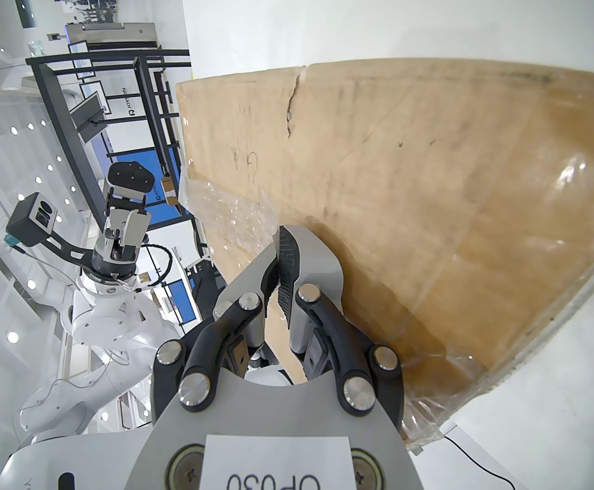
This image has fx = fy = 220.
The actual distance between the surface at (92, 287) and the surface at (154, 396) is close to 13.5 in.
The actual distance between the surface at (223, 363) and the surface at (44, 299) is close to 252.8 in.
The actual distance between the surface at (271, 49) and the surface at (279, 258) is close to 13.8 in.
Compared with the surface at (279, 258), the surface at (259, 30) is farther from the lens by 8.0 in.
